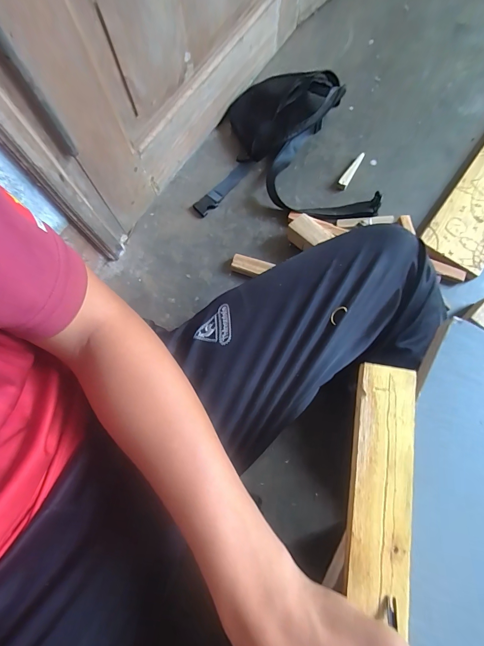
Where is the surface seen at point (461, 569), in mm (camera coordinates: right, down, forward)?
(159, 180, 203)

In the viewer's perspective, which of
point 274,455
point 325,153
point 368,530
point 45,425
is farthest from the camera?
point 325,153

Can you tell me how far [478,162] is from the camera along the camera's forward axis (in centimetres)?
60.3

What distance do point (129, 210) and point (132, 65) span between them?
0.615 feet

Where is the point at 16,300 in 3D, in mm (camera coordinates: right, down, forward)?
(-135, -12, 185)

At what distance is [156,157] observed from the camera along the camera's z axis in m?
0.524

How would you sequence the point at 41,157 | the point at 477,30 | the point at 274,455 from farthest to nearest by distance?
the point at 477,30
the point at 274,455
the point at 41,157

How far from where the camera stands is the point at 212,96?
59.0 centimetres

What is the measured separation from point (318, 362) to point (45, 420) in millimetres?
264

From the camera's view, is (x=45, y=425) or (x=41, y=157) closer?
(x=45, y=425)

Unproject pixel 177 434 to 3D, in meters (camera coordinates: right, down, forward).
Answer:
(-0.045, 0.080, 0.208)

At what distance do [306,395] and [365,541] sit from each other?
162mm

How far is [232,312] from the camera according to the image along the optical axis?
1.168 ft

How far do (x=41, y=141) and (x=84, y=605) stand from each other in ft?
1.482

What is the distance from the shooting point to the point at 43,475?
0.236 metres

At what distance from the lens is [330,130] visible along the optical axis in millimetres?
632

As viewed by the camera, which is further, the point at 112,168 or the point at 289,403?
the point at 112,168

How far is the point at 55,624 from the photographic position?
220 millimetres

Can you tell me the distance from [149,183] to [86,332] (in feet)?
1.317

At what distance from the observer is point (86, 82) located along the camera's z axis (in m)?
0.371

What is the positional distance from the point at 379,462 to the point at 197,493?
0.132 meters

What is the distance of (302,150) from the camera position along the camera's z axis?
2.021ft

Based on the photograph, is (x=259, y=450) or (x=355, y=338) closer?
(x=259, y=450)
